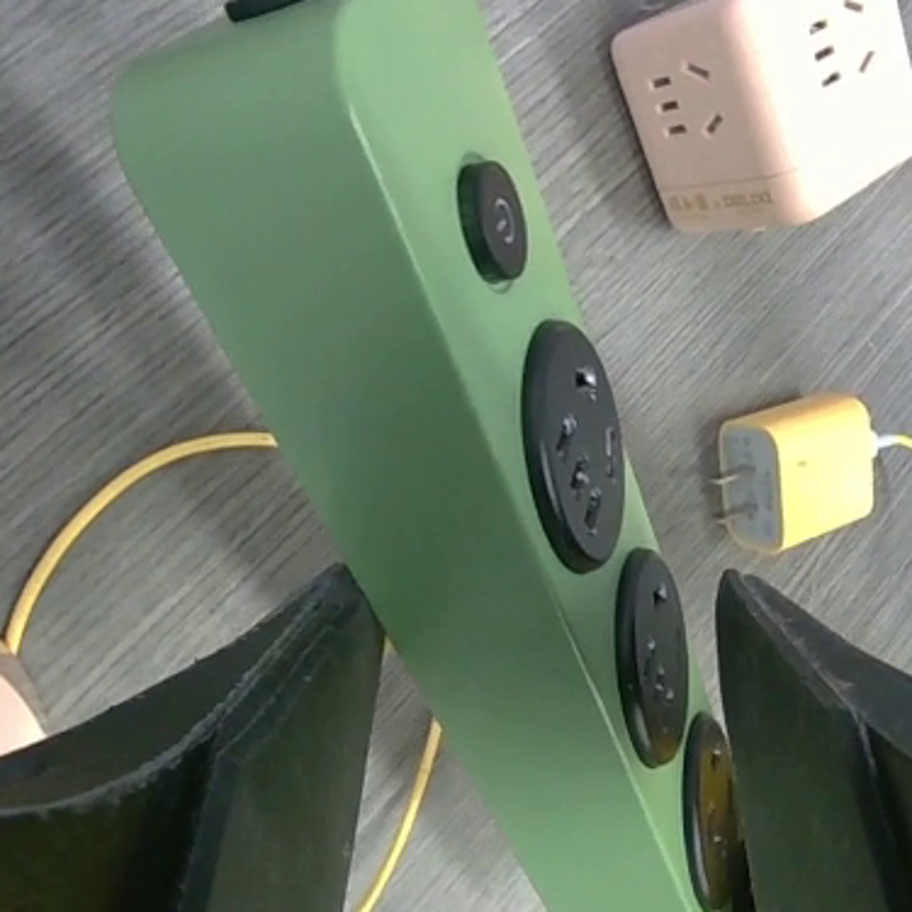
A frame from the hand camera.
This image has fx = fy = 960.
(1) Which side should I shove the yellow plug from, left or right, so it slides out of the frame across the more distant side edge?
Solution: right
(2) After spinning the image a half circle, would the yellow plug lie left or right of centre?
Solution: left
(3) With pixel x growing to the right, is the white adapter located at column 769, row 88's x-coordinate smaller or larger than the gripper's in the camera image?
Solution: larger
